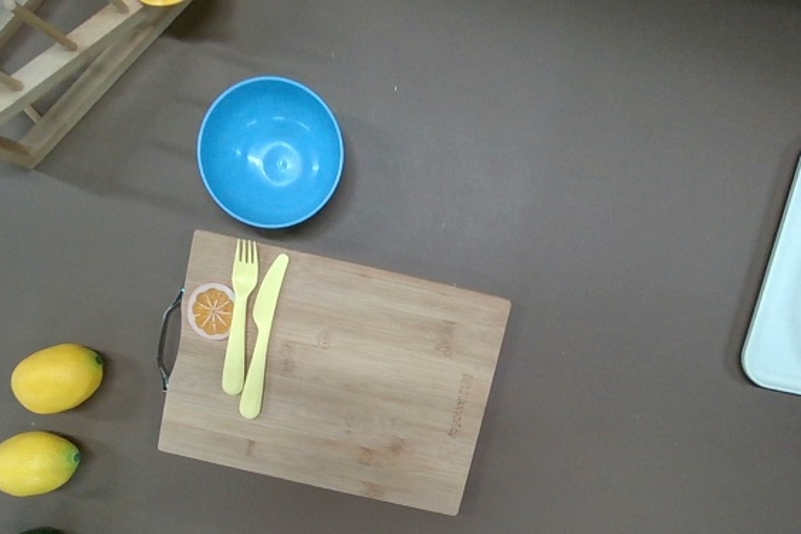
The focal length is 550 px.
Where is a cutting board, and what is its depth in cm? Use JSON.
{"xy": [382, 358], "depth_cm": 56.5}
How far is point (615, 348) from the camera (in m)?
0.575
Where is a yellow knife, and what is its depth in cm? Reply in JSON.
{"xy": [266, 301], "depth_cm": 55.4}
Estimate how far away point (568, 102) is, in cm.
54.2
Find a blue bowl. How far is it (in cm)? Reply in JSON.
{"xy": [269, 135], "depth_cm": 53.2}
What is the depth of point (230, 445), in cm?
58.0
